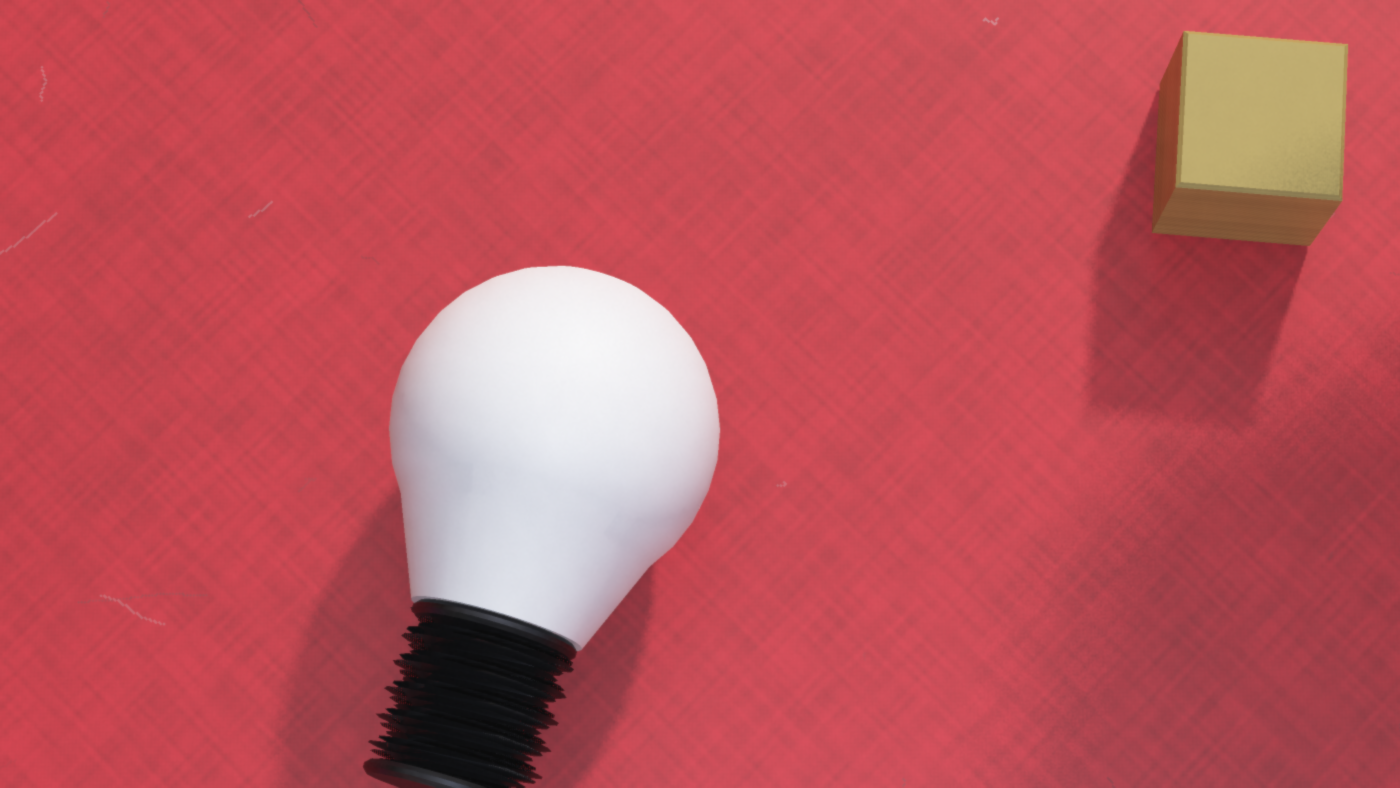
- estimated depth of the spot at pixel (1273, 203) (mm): 437
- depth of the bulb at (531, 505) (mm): 403
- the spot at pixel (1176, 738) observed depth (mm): 439
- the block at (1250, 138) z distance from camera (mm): 435
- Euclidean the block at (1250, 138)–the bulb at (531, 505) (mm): 124
